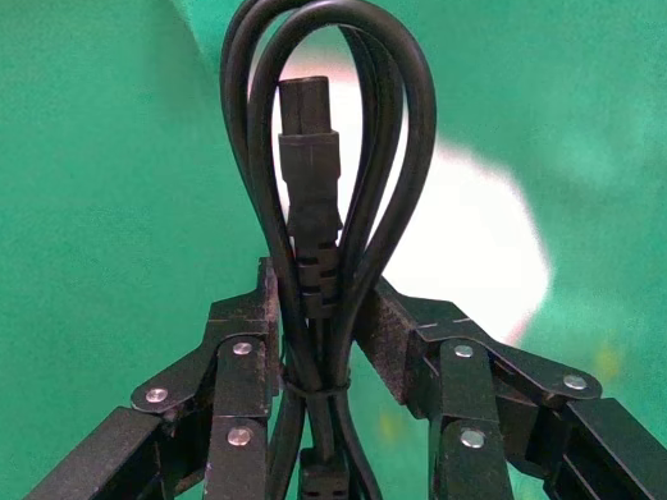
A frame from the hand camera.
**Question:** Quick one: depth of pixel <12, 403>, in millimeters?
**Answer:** 284 millimeters.

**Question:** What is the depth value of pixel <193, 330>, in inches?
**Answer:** Around 10.3 inches.

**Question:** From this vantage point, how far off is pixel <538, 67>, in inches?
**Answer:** That's 8.9 inches.

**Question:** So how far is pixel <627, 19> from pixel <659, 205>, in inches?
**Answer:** About 2.8 inches, straight-line.

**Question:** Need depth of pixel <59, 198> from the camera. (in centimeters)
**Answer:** Its depth is about 26.4 centimeters.

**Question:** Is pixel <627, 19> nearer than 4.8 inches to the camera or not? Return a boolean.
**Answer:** False

